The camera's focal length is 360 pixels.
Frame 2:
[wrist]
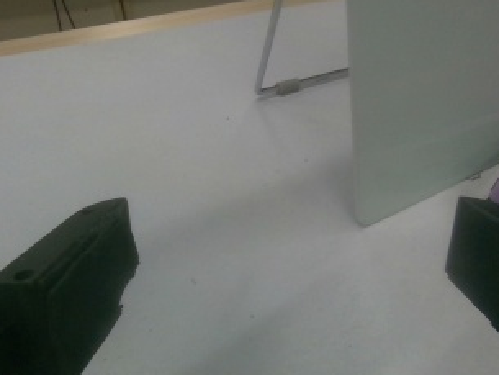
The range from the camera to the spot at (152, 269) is 0.175 meters.
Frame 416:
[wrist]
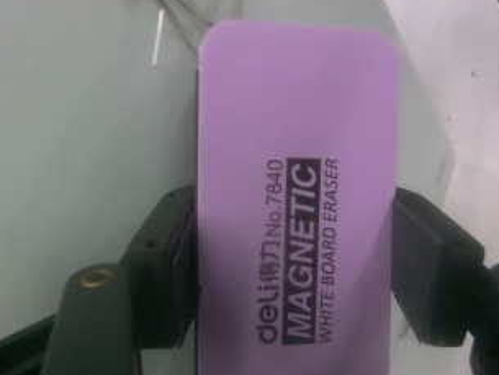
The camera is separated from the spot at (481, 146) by 0.239 meters.
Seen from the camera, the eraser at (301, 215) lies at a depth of 0.085 meters.
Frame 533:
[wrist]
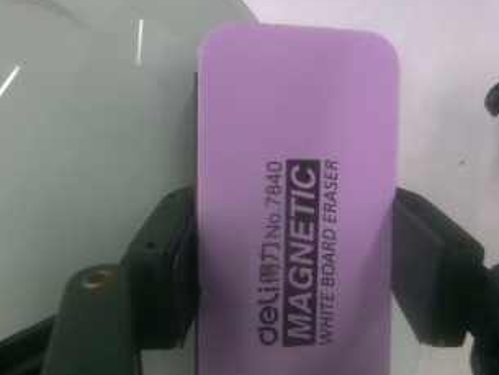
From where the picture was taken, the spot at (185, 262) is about 0.077 meters away.
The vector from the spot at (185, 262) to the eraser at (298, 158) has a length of 0.036 meters.
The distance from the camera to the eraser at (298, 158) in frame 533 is 0.086 meters.
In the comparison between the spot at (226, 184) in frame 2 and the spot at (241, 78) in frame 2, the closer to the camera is the spot at (226, 184) in frame 2.
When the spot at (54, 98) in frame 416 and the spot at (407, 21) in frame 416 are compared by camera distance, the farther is the spot at (407, 21) in frame 416.
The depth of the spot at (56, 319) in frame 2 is 0.062 meters.
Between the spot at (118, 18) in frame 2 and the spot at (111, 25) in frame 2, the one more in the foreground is the spot at (111, 25) in frame 2.
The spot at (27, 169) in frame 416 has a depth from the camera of 0.095 meters.
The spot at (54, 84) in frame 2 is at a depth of 0.301 meters.
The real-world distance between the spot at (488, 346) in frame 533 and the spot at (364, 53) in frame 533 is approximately 0.068 meters.
